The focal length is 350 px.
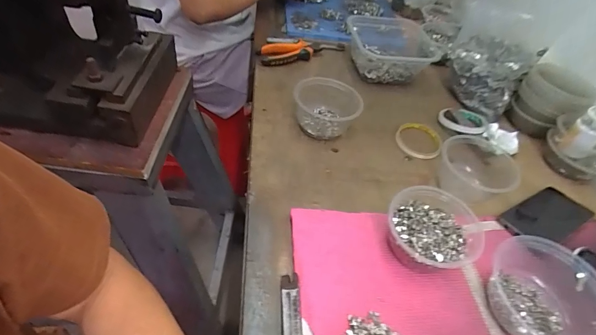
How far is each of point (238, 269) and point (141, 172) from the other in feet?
2.365

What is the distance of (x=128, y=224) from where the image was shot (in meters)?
0.633

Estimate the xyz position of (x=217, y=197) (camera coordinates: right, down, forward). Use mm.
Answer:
(-247, 91, 1072)

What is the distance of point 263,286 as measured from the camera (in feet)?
1.364

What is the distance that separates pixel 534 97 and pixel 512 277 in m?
0.374

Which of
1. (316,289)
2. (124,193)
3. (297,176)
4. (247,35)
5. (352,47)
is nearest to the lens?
(316,289)

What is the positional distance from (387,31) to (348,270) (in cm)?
59.5

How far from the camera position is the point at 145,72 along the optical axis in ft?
1.899

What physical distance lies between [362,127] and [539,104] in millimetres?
327

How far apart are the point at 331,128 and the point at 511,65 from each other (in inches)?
15.44

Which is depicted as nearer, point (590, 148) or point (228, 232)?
point (590, 148)

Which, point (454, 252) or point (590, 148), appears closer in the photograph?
point (454, 252)

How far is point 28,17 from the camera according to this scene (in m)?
0.505

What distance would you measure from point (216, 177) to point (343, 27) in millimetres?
505

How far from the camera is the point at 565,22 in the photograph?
64.9cm

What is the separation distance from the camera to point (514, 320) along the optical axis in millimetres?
390

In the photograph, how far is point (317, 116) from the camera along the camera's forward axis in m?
0.607

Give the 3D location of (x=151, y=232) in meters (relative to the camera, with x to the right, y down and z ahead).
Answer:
(-0.268, 0.119, 0.644)

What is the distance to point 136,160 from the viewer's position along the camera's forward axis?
56.2 centimetres

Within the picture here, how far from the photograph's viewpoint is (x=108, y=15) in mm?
500

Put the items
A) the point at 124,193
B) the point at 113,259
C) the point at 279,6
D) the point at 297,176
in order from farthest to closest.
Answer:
the point at 279,6, the point at 124,193, the point at 297,176, the point at 113,259

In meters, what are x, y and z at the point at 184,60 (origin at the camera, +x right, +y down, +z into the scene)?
(-0.305, -0.288, 0.944)

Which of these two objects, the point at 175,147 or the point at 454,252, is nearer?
the point at 454,252
